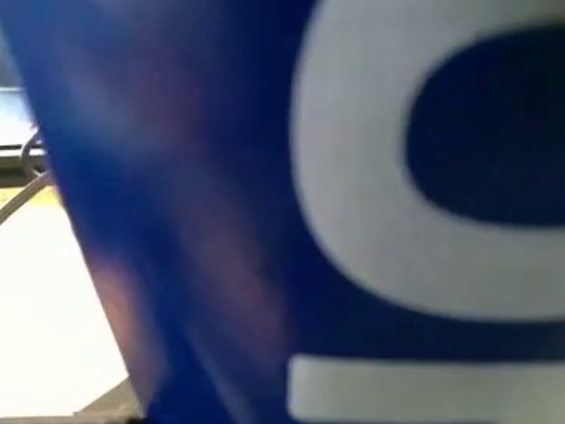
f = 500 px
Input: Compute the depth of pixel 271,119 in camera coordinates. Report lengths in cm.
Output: Pixel 271,119 sits about 3.7 cm away.
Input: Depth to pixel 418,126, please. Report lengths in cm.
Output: It's about 3.8 cm away.
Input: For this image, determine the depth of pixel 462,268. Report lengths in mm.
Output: 42 mm, roughly.
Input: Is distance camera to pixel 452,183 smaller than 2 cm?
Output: nope
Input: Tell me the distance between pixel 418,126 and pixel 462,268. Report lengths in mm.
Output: Somewhere around 13 mm.
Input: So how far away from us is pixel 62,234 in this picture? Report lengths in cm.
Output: I'd estimate 24.2 cm.
